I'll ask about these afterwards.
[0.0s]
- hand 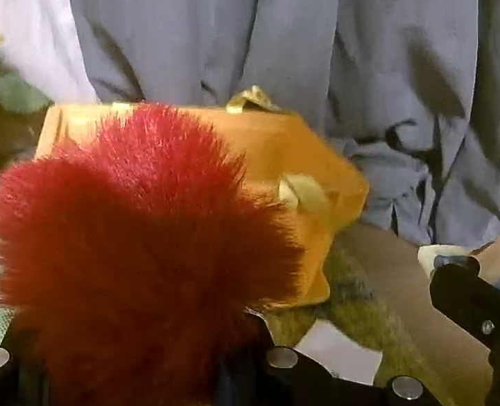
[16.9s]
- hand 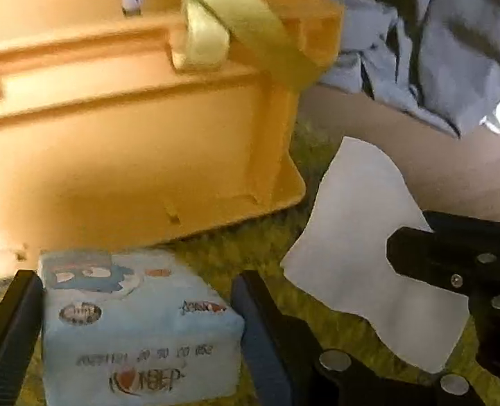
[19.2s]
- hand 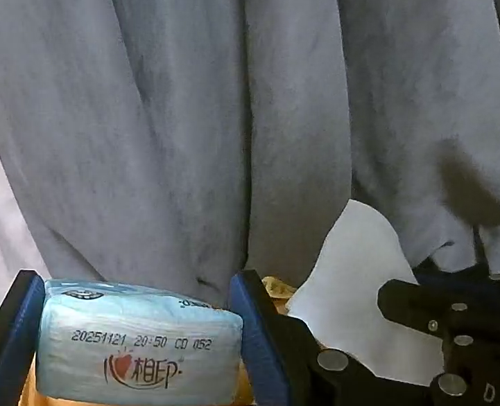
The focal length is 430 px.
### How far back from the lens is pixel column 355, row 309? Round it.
18cm

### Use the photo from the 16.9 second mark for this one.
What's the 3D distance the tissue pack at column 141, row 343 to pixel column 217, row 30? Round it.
13cm

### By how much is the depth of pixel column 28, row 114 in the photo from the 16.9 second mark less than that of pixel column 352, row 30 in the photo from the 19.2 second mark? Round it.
26cm

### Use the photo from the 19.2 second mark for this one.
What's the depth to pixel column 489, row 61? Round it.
36cm

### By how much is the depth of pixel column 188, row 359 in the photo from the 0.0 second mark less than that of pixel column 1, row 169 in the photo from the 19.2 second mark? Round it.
29cm

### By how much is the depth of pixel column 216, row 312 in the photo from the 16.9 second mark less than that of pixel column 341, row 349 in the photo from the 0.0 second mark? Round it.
27cm

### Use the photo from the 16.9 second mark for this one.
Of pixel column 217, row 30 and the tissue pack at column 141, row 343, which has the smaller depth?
the tissue pack at column 141, row 343

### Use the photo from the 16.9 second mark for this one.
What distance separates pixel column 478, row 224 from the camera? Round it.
15cm

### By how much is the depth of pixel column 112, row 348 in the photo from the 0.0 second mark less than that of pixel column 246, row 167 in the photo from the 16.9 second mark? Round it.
19cm

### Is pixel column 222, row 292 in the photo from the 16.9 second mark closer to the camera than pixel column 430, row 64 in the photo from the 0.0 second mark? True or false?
true

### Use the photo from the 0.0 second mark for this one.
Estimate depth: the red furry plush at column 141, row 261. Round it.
8cm

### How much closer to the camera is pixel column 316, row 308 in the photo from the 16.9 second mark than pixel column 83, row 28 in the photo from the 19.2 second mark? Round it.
4cm

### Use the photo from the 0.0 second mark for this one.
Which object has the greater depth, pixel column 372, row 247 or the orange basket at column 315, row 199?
pixel column 372, row 247

